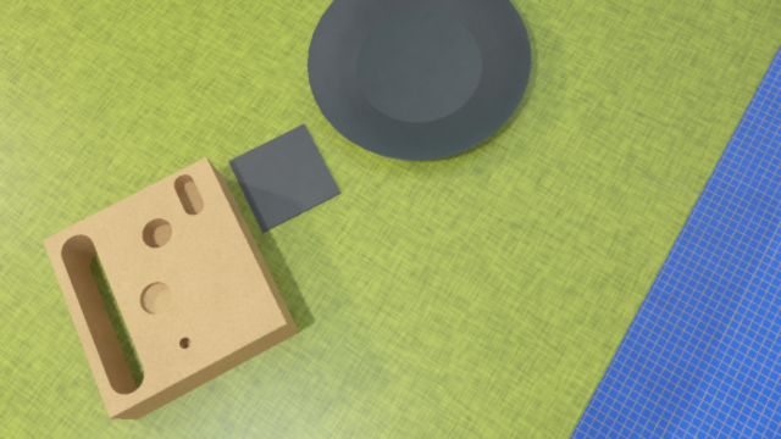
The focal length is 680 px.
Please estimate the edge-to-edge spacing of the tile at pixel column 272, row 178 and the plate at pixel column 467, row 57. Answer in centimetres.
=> 2.8
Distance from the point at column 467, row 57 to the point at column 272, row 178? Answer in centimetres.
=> 25.4
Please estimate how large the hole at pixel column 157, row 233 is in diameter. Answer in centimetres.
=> 3.0
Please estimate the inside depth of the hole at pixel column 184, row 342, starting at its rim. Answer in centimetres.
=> 1.5
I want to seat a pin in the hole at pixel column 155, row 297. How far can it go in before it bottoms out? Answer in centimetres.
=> 0.8
